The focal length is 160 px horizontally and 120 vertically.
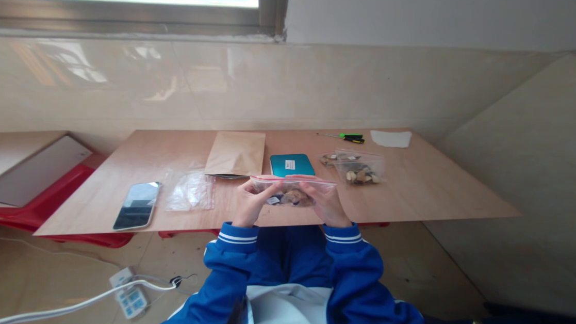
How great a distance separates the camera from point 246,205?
0.890ft

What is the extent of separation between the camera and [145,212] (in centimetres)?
37.5

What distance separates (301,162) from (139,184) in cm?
49.6

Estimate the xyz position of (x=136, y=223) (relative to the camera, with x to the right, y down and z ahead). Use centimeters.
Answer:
(-36.1, 19.5, 35.4)

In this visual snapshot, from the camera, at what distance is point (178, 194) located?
0.416 meters

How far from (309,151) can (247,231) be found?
0.441 meters

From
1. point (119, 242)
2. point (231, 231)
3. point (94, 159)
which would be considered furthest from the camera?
point (119, 242)

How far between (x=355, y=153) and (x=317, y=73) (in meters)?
0.361

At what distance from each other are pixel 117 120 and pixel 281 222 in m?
0.849

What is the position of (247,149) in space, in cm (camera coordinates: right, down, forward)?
(-13.4, -5.2, 52.8)

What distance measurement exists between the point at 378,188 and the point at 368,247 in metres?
0.308

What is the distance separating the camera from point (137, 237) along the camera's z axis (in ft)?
2.681

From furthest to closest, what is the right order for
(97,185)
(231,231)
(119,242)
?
(119,242)
(97,185)
(231,231)

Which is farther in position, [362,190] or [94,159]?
[94,159]

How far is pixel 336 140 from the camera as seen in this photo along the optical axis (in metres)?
0.701

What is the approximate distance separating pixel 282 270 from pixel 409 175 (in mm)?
549

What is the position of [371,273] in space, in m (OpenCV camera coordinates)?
(0.121, 0.219, 0.255)

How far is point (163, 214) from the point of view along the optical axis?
37.9cm

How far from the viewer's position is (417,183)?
1.869 feet

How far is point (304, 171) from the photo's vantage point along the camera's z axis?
1.701ft

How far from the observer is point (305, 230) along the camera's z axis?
1.557ft

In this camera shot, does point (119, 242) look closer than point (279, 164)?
No

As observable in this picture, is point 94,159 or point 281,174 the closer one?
point 281,174
